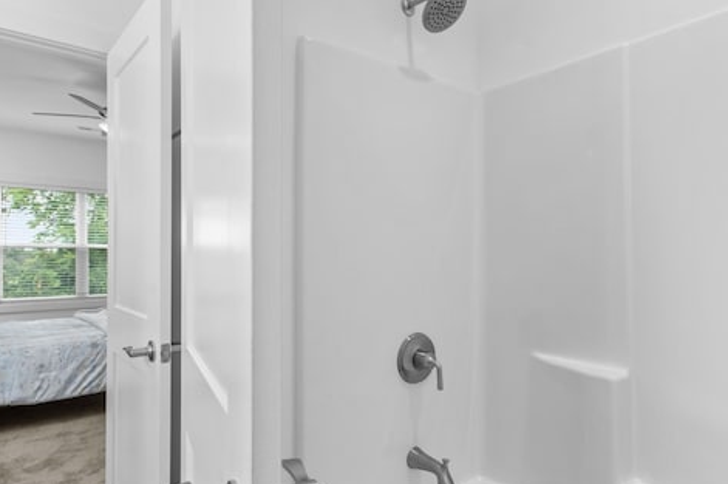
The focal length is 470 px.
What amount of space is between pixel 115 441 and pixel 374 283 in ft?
4.19

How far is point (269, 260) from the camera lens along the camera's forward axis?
43cm

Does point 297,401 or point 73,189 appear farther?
point 73,189

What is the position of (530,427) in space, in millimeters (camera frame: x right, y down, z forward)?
(505, 563, 1390)

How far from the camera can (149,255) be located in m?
1.46

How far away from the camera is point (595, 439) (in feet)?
4.03

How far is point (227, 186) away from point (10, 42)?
1829 millimetres

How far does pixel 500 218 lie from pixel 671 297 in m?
0.54

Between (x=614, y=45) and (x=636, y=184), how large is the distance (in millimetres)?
385

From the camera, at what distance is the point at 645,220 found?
1.21 metres

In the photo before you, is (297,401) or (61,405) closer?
(297,401)

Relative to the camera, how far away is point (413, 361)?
1351mm

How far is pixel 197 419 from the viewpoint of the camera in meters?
0.78

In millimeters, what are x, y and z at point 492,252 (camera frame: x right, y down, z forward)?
(424, 38, 1548)

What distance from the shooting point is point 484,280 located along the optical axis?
156cm

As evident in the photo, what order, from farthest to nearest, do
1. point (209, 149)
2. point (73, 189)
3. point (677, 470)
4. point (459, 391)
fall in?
1. point (73, 189)
2. point (459, 391)
3. point (677, 470)
4. point (209, 149)

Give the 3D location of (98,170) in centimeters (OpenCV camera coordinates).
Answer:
(-310, -82, 544)

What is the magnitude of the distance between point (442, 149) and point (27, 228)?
5.33 metres

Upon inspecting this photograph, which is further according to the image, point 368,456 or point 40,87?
point 40,87

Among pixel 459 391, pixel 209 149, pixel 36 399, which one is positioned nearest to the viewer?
pixel 209 149

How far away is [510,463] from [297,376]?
762 millimetres

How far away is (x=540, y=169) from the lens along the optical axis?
1.43 m

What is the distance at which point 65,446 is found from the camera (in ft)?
9.87
